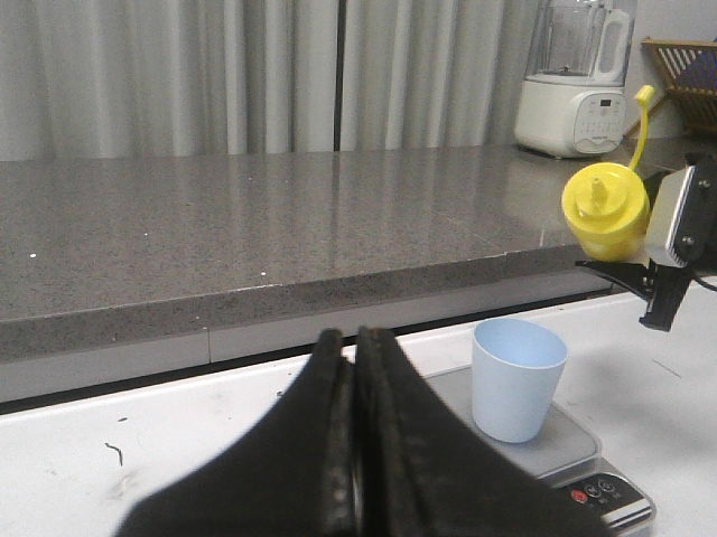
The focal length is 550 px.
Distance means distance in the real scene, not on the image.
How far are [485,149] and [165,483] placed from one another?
1.121m

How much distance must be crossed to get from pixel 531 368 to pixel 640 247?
141 mm

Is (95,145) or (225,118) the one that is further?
(225,118)

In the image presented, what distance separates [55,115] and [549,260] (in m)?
0.927

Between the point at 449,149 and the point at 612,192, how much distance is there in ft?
3.095

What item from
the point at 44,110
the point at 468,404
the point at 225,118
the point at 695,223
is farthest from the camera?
the point at 225,118

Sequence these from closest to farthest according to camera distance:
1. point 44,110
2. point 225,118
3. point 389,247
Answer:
point 389,247
point 44,110
point 225,118

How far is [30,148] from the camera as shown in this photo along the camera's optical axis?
1037mm

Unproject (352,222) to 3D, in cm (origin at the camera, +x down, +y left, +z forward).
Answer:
(-3.1, 1.0, 78.8)

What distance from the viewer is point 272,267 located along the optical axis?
2.053 feet

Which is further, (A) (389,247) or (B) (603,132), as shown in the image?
(B) (603,132)

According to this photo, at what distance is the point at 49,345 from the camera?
51.4 centimetres

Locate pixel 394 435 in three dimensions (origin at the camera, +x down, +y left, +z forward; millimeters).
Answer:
(26, -5, 76)

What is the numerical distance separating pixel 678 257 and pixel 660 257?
0.040ft

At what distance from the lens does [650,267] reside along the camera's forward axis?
0.471 m

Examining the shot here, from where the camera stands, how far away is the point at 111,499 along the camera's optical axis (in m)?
0.433

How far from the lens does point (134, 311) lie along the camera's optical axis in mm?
535

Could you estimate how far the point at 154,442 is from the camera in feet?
1.621

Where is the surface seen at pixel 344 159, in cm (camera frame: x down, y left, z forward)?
(-18.1, 3.2, 118.2)

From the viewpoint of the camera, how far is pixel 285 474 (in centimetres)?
6.4

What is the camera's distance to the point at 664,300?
453 mm

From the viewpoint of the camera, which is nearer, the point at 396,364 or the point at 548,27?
the point at 396,364

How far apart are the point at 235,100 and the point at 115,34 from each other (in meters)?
0.242
